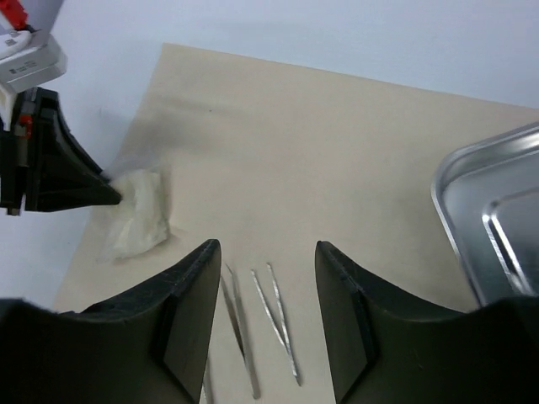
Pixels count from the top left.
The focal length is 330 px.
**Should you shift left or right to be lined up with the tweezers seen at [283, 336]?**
right

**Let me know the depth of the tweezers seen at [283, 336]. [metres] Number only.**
0.278

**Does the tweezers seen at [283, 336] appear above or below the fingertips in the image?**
below

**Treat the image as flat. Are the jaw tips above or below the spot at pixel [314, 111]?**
below

